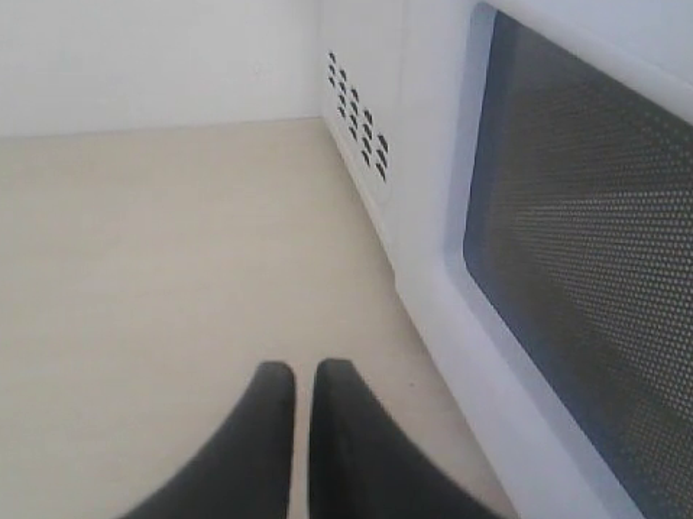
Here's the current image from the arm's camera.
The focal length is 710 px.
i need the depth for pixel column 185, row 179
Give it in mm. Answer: about 444 millimeters
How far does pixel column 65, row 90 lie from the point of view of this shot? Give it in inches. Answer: about 19.1 inches
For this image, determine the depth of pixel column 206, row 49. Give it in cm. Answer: about 48.8 centimeters
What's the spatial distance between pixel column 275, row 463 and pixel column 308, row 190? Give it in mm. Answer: about 352 millimeters
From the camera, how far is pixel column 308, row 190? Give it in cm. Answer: about 42.8 centimeters
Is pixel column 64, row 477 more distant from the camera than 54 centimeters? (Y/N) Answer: N
